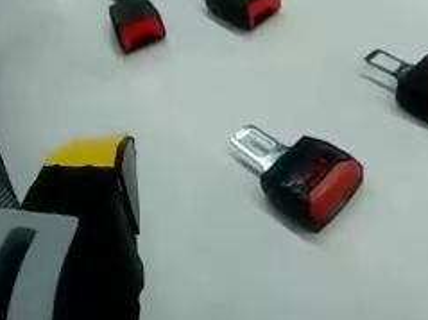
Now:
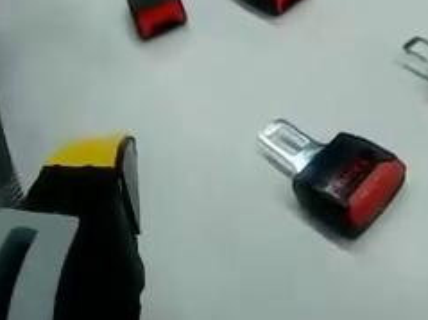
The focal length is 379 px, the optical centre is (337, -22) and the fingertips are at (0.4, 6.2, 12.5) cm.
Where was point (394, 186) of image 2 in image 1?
[353, 184]
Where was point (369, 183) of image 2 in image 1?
[329, 180]
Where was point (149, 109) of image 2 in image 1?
[131, 117]
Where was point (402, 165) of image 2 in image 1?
[359, 165]
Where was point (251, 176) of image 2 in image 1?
[224, 176]
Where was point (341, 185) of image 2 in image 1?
[302, 181]
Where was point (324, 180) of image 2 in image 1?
[288, 178]
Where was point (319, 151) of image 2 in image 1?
[284, 152]
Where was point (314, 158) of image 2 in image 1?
[279, 159]
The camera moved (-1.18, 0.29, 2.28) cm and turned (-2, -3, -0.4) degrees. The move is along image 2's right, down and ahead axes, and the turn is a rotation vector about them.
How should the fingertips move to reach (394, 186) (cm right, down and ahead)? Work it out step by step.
Same point in image 1: (353, 184)
Lens distortion: too large to triangulate
Depth by eye ≈ 18.3 cm
Right of the camera ≈ 3.1 cm
Down from the camera ≈ 11.4 cm
From the fingertips = (right, down, depth) - fingertips = (3.1, 11.4, 18.3) - (0.4, 6.2, 12.5) = (2.7, 5.2, 5.8) cm
Between the fingers? no
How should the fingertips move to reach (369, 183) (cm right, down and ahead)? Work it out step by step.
Same point in image 1: (329, 180)
Lens distortion: too large to triangulate
Depth by eye ≈ 17.6 cm
Right of the camera ≈ 1.7 cm
Down from the camera ≈ 10.7 cm
From the fingertips = (right, down, depth) - fingertips = (1.7, 10.7, 17.6) - (0.4, 6.2, 12.5) = (1.3, 4.5, 5.1) cm
Between the fingers? no
